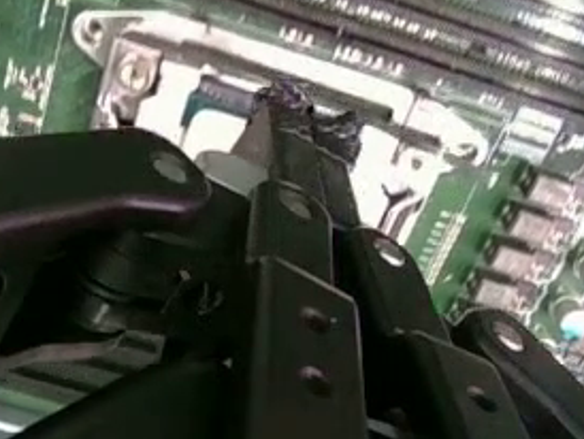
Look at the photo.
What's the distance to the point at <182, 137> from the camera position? I'd estimate 20.0 centimetres.
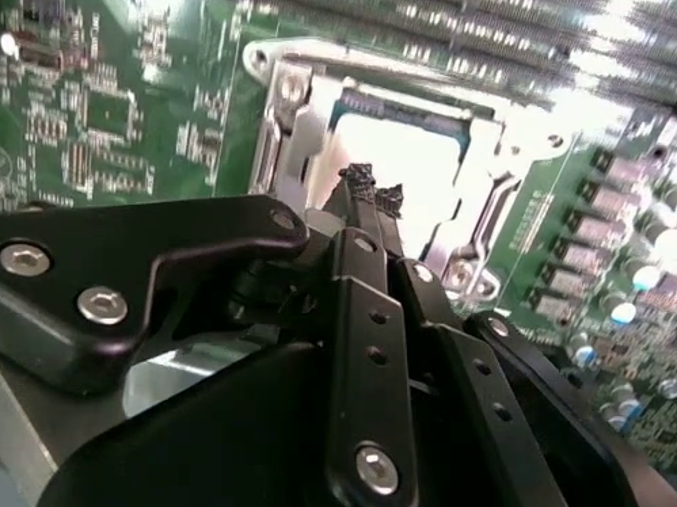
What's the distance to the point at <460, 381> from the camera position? I'd estimate 8.8 centimetres.
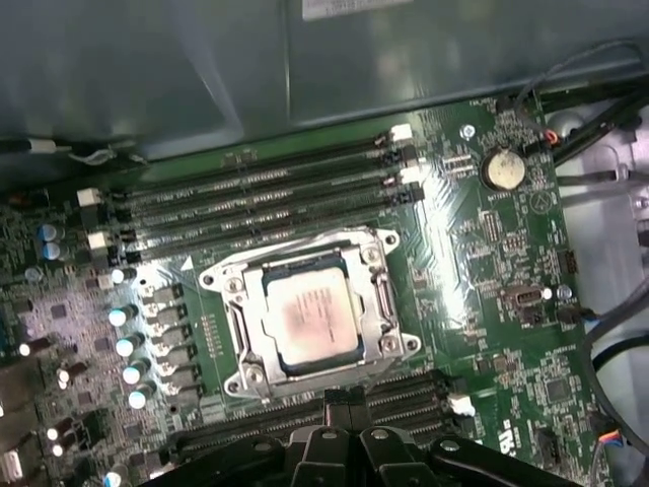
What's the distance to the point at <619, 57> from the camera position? I'd estimate 19.5 centimetres.
